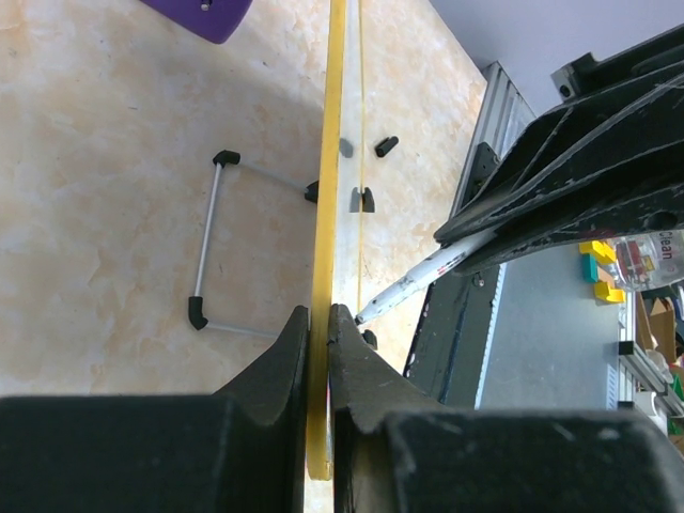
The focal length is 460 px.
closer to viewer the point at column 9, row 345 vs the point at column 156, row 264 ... The point at column 9, row 345
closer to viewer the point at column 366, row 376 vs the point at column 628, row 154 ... The point at column 366, row 376
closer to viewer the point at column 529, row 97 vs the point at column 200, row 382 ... The point at column 200, row 382
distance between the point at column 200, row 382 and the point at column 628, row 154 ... 12 in
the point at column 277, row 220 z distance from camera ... 17 in
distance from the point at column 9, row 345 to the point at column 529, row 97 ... 35 in
